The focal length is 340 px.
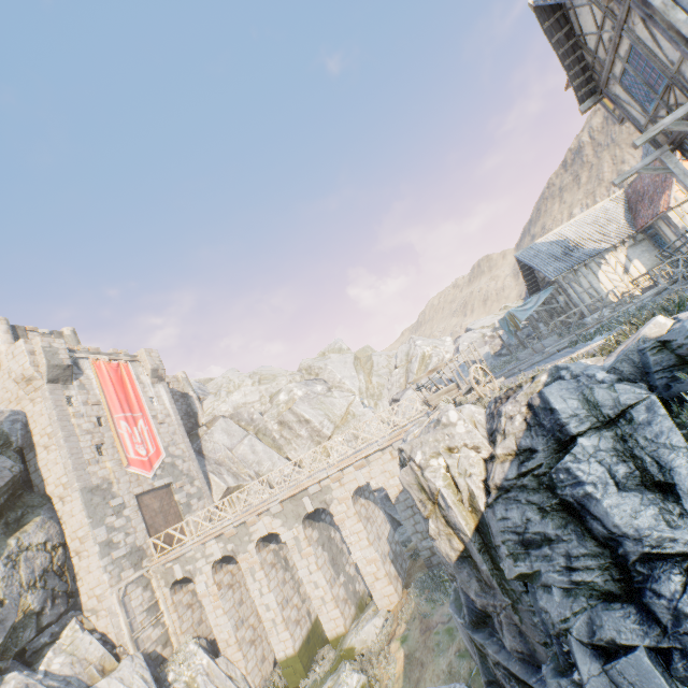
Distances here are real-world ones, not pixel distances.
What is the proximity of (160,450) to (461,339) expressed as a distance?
30729 millimetres

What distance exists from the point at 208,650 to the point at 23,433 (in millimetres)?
15505

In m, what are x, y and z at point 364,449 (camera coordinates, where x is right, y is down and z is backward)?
(1.02, 5.15, -16.73)

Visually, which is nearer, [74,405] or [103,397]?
[74,405]

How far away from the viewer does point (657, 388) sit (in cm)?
543

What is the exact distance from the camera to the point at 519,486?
235 inches

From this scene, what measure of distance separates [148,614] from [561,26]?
101 feet

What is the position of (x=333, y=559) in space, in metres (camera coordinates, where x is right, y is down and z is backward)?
(-0.55, 11.62, -18.55)

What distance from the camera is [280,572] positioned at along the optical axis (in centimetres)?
1888

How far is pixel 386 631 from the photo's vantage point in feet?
47.5

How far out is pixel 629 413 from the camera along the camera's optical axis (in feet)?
17.0

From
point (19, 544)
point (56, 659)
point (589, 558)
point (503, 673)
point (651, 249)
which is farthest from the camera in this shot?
point (651, 249)

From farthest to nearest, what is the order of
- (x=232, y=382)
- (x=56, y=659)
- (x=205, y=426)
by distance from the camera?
(x=232, y=382) > (x=205, y=426) > (x=56, y=659)

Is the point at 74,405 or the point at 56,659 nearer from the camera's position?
the point at 56,659

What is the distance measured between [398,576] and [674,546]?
52.4 feet

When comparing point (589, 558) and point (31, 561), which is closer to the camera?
point (589, 558)

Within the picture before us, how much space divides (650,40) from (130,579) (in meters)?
29.1

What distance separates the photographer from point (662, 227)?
18.9 m

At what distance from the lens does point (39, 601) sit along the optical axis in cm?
1560

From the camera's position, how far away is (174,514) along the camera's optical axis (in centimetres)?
2302

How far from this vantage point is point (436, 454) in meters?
7.79

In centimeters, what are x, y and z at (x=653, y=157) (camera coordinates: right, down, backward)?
(934, -564, -1040)

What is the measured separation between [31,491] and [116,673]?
10547mm
